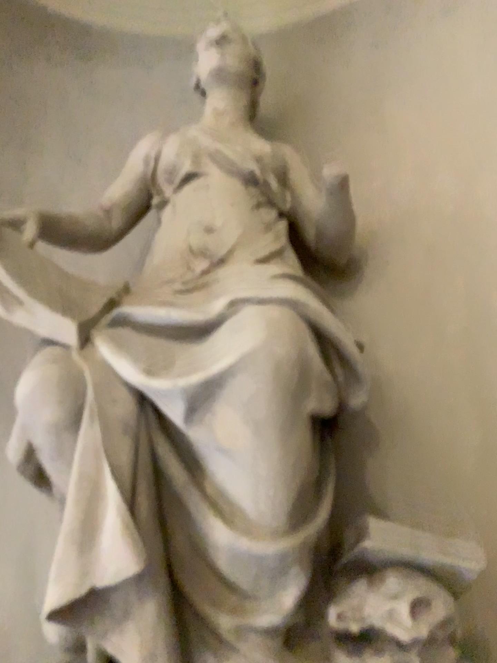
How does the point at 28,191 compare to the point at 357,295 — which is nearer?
the point at 357,295

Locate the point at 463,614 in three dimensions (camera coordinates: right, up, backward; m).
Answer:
(0.78, -1.04, -2.00)

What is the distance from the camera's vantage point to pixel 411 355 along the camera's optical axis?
245cm

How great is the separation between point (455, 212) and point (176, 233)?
1294 mm

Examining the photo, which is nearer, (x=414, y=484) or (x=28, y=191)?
(x=414, y=484)

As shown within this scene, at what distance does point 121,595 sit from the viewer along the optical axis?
139 cm

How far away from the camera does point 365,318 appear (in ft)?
8.61

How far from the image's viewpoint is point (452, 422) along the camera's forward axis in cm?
226

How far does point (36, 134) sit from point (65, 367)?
2.11 meters

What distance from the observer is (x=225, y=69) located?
2654 mm

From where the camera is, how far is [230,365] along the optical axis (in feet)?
4.35

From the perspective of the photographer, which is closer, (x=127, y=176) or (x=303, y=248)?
(x=127, y=176)

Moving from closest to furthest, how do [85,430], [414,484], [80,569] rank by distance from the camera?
[80,569] → [85,430] → [414,484]

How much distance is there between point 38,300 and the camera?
1.63 meters

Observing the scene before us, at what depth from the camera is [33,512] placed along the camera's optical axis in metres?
2.38

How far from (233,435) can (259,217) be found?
118 cm

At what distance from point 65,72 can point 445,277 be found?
8.38 feet

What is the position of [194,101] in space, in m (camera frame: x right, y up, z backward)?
(-0.35, 1.44, -3.43)

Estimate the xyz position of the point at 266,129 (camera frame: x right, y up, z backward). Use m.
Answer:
(0.10, 1.20, -3.27)

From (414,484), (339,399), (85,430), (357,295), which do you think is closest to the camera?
(85,430)

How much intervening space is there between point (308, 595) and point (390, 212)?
1837mm

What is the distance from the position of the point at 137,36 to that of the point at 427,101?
1953 mm

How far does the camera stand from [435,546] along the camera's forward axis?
158 cm
